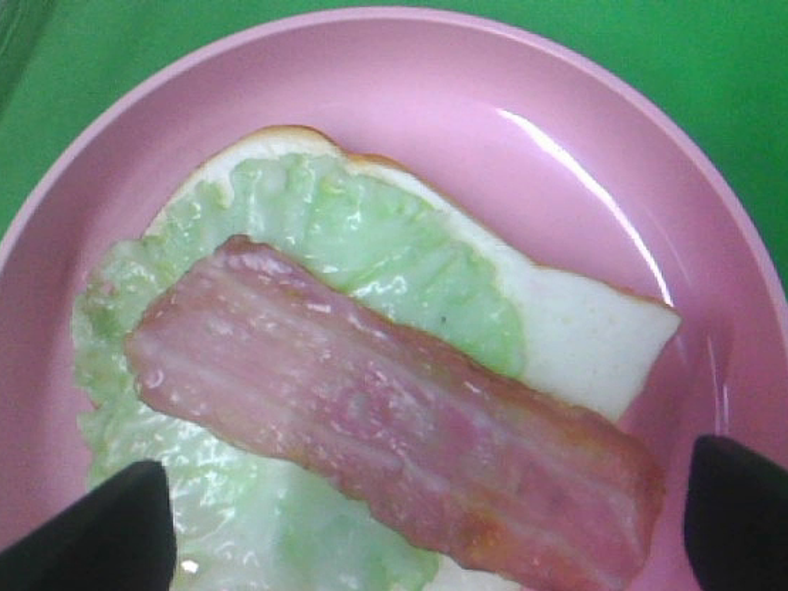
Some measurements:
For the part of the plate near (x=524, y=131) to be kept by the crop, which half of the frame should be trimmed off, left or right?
left
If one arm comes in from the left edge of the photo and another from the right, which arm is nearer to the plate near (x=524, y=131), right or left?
right
